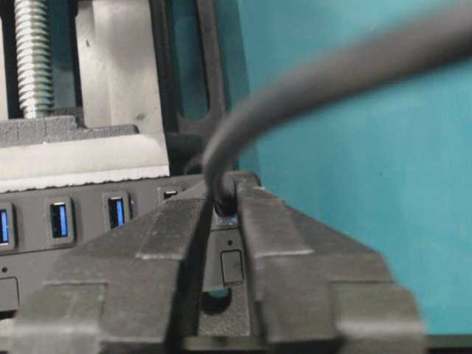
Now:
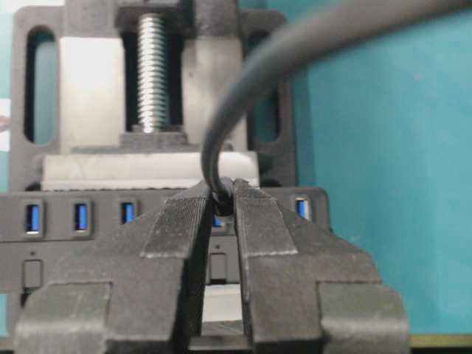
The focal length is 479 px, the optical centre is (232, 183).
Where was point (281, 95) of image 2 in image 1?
[208, 62]
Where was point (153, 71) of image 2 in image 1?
[34, 42]
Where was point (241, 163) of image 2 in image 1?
[147, 148]
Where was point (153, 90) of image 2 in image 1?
[35, 65]
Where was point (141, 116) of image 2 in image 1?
[22, 98]
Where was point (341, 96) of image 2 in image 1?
[282, 58]
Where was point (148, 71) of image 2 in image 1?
[28, 42]
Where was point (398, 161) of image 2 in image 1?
[355, 130]
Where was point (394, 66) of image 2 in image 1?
[343, 18]
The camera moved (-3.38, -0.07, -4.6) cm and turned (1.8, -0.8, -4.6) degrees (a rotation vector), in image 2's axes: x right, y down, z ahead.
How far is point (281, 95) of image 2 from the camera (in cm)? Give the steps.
Same point in image 1: (208, 62)
Lens distortion: small
Without the rotation = (208, 62) rotated by (-1.8, 0.8, 4.6) degrees = (224, 77)
Shift in x = 224 − 281 = -57 px
Pixels from centre = 224 − 232 = -8 px
Depth = (focal length × move right − pixels from centre × move ahead) ÷ shift = (479 × (-3.38) − (-8) × (-4.6)) ÷ (-57) = (-1619.02 − 36.8) ÷ (-57) = -1655.82 ÷ (-57) = 29.0 cm
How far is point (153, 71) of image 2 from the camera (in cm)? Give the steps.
Same point in image 1: (34, 42)
Lens distortion: small
Without the rotation = (34, 42) rotated by (-1.8, 0.8, 4.6) degrees = (55, 44)
Shift in x = 55 − 153 = -98 px
Pixels from centre = 55 − 232 = -177 px
Depth = (focal length × move right − pixels from centre × move ahead) ÷ shift = (479 × (-3.38) − (-177) × (-4.6)) ÷ (-98) = (-1619.02 − 814.2) ÷ (-98) = -2433.22 ÷ (-98) = 24.8 cm
